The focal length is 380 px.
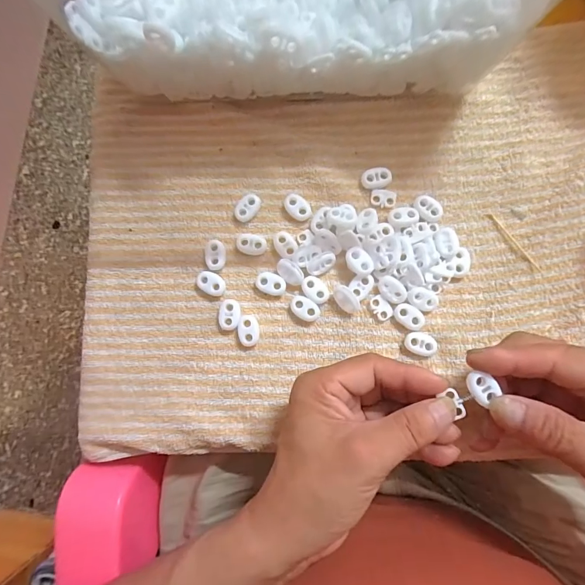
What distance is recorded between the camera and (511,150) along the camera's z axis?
28.6 centimetres

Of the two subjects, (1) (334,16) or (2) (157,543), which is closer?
(1) (334,16)

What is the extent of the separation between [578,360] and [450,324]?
86 mm

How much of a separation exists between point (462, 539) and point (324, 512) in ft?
0.44

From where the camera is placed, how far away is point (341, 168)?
29.3 centimetres

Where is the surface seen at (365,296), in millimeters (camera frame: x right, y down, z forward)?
(52, 3, 276)

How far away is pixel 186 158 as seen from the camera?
300 millimetres

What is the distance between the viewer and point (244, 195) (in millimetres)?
292

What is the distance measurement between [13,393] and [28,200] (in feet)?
1.36

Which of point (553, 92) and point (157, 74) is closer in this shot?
point (157, 74)

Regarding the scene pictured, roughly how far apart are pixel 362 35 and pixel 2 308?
894 mm

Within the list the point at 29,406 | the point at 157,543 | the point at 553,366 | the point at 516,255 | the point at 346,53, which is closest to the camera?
the point at 553,366

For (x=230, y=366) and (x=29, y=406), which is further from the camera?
(x=29, y=406)

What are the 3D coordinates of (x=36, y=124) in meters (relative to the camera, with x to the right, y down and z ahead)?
(-0.575, -0.378, 0.863)

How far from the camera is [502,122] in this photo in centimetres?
29.1

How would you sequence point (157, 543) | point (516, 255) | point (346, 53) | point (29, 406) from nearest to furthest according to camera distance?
point (346, 53)
point (516, 255)
point (157, 543)
point (29, 406)

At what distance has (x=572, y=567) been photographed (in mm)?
290

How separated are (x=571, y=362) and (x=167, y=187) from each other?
28.6 centimetres

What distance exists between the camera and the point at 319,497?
19.1cm

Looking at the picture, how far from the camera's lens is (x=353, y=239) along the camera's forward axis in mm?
275

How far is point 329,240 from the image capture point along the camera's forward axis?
0.28 meters

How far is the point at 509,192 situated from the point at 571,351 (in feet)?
0.43

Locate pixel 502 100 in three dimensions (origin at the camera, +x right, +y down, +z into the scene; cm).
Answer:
(16.0, -14.6, 29.2)
